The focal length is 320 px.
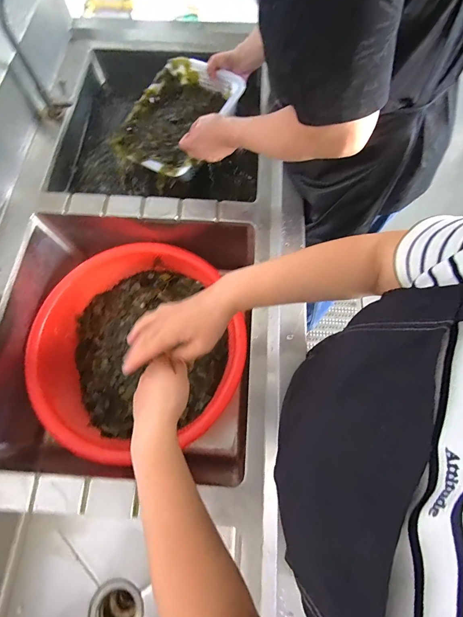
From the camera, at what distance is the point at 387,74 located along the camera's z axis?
334mm

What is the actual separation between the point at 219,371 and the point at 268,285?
42.7 centimetres

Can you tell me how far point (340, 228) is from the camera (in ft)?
2.200

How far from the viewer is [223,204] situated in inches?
27.11

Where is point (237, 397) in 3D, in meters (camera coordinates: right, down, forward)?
(0.017, 0.233, 0.887)

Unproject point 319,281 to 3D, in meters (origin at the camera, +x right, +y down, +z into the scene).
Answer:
(0.106, -0.035, 0.378)

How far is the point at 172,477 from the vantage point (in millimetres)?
322

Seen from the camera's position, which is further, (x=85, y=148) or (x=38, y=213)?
(x=85, y=148)

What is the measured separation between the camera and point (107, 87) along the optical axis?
907mm

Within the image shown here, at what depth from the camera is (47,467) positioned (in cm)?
69.4

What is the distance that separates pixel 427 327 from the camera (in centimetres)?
23.0

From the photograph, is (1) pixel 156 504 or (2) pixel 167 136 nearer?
(1) pixel 156 504

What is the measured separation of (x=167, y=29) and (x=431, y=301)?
1057mm

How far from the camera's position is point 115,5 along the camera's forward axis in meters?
0.942

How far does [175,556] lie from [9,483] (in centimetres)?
42.2

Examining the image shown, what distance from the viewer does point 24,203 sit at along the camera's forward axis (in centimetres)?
75.0

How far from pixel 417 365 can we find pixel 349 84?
30.8 cm

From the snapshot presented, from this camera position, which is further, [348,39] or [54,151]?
[54,151]

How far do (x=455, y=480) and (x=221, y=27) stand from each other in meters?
1.083

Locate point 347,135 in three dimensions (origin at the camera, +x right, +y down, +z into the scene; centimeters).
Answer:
(14.7, -22.0, 37.7)

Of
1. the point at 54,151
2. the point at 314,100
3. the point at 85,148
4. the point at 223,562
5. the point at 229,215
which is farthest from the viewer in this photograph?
the point at 85,148

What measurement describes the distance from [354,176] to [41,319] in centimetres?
74.5

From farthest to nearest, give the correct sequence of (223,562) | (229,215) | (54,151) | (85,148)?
(85,148), (54,151), (229,215), (223,562)
